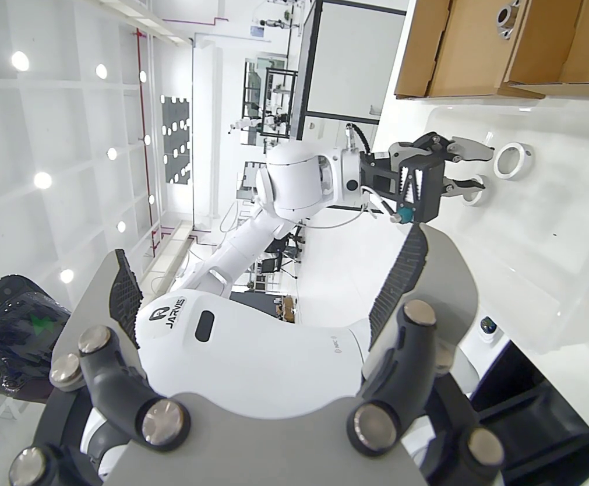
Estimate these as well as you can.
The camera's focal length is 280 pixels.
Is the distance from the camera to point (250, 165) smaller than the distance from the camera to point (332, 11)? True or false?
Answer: False
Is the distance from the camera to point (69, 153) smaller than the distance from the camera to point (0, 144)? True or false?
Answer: False
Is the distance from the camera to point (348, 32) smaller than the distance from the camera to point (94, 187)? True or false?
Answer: True
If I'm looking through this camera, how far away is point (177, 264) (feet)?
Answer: 21.2 feet
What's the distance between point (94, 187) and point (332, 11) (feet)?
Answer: 17.0 feet
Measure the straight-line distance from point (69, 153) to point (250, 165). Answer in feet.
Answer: 10.7 feet
